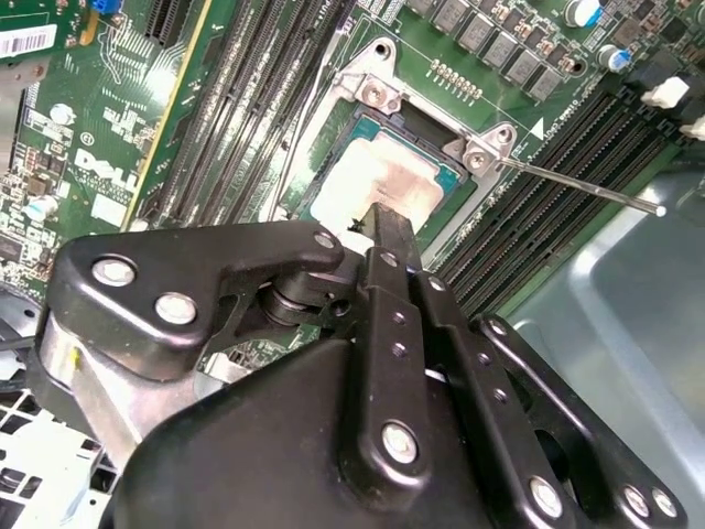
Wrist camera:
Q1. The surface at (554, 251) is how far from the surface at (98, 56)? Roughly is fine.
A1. 0.20 metres

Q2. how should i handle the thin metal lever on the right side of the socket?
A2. hold it by its free end and move it slowly so it doesn't spring up or bend.

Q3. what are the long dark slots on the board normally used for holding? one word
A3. memory

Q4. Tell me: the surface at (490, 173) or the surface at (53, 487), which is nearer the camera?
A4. It looks like the surface at (490, 173) is nearer.

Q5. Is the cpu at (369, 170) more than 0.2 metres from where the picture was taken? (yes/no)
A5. No.

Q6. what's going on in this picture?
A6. a black robotic hand is reaching over a green computer motherboard, with its fingers close to the processor in its socket.

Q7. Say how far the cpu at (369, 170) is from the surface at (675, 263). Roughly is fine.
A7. Looks like 0.12 metres.

